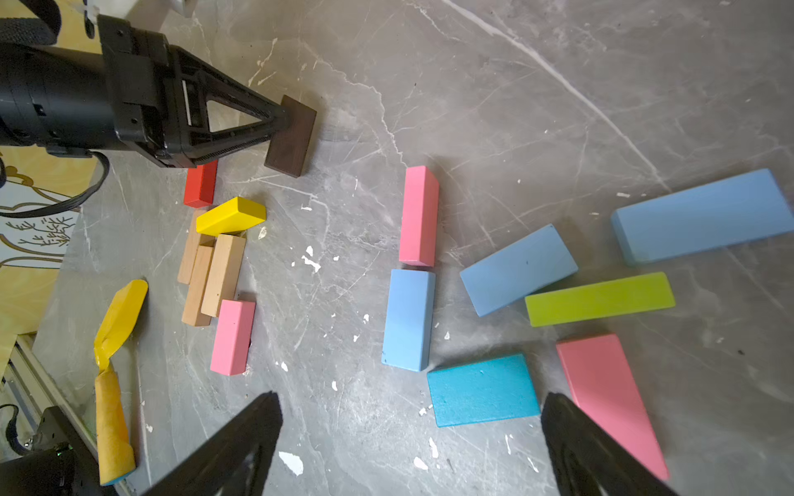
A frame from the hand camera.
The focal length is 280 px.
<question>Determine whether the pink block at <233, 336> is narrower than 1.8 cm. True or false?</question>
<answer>False.</answer>
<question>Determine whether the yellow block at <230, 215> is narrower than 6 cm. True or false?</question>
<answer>True.</answer>
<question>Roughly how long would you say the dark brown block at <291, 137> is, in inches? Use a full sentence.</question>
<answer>Judging from the image, the dark brown block at <291, 137> is about 2.5 in long.</answer>
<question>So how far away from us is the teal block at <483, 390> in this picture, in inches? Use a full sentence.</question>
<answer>The range from the camera to the teal block at <483, 390> is 6.3 in.</answer>
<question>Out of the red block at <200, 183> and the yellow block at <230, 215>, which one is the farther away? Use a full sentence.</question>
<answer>Of the red block at <200, 183> and the yellow block at <230, 215>, the one with the larger depth is the red block.</answer>
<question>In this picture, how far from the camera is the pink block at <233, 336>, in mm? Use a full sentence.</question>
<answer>Looking through the camera, the pink block at <233, 336> is about 249 mm away.</answer>
